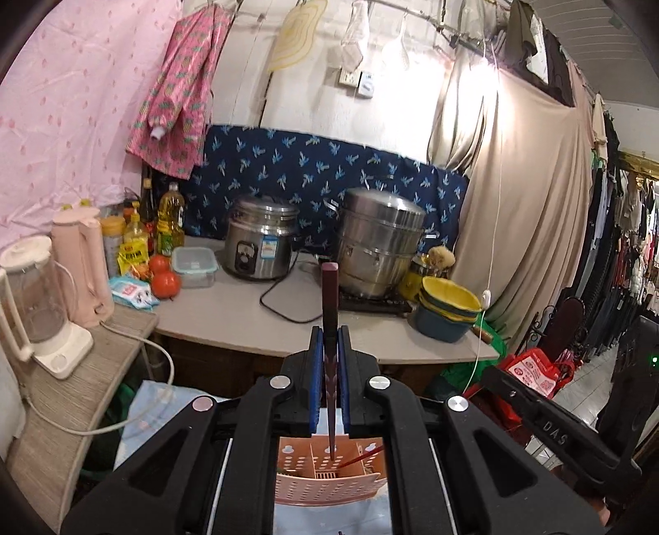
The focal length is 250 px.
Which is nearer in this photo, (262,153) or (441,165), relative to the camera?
(262,153)

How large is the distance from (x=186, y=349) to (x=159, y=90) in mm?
874

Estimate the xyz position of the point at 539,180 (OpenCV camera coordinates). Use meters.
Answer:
(0.988, -0.407, 0.835)

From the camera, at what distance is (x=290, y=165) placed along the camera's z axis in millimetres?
947

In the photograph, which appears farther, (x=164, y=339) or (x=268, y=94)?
(x=268, y=94)

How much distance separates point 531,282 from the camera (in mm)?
1002

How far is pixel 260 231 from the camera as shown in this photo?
2.464ft

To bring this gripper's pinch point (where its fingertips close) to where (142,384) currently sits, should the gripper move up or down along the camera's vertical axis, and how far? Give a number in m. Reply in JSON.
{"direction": "down", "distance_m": 0.200}

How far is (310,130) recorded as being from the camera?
1.004 m

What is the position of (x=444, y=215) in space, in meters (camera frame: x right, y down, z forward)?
(0.506, -0.227, 1.027)

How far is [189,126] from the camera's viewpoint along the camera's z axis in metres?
0.721

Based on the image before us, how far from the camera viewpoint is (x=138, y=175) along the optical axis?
2.363ft

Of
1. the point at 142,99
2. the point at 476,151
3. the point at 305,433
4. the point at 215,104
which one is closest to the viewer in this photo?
the point at 305,433

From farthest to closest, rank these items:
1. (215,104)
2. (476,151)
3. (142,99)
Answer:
(476,151) > (215,104) > (142,99)

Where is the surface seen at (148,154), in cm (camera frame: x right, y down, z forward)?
(-65.6, -40.7, 67.7)

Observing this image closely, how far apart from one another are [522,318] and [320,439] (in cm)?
128.5

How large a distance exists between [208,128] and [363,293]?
88.6 cm

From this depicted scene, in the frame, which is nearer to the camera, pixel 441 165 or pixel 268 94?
pixel 268 94

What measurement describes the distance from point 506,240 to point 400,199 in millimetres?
672

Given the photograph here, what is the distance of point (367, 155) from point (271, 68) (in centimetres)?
53.9

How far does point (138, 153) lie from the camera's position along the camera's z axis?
0.616 m

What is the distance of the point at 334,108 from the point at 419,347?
101.7 cm

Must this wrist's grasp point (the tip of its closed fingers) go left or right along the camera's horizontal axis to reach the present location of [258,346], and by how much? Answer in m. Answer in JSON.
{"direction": "left", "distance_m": 0.165}

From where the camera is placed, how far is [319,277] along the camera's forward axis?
97.2cm

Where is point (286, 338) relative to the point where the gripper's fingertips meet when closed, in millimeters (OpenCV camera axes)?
(-109, 143, 476)

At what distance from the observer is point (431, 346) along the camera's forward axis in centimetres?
70.5

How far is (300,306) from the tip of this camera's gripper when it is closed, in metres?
0.636
